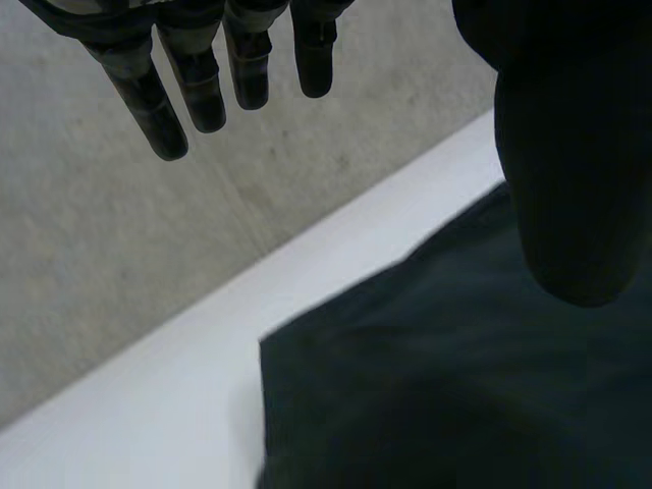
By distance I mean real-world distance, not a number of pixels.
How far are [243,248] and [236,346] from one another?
0.950 feet

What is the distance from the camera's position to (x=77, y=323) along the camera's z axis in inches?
23.27

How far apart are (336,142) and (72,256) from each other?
471 mm

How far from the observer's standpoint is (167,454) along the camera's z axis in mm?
307

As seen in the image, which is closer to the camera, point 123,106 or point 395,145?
point 123,106

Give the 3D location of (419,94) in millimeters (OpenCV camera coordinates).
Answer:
(187, -313, 810)

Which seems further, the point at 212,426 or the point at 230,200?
the point at 230,200

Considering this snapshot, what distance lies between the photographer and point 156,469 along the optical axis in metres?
0.30

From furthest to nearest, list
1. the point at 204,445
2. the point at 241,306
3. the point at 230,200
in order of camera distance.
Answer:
1. the point at 230,200
2. the point at 241,306
3. the point at 204,445

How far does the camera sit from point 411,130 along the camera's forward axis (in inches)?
31.93

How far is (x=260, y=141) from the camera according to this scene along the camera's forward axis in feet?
2.24

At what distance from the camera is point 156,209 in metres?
0.62

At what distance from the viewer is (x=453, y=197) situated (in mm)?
512

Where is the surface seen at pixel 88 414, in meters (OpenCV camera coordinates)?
(-0.275, 0.191, 0.456)

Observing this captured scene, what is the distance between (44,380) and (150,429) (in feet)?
1.12

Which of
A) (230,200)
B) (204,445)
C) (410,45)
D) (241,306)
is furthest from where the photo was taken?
(410,45)

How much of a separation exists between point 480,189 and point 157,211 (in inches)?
18.60

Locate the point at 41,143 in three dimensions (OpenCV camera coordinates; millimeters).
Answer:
(-396, -146, 550)

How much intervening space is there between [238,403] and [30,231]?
17.35 inches

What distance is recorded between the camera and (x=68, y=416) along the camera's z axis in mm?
481

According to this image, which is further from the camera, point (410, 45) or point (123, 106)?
point (410, 45)

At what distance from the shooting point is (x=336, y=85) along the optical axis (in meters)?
0.73

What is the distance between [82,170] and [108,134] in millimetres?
64
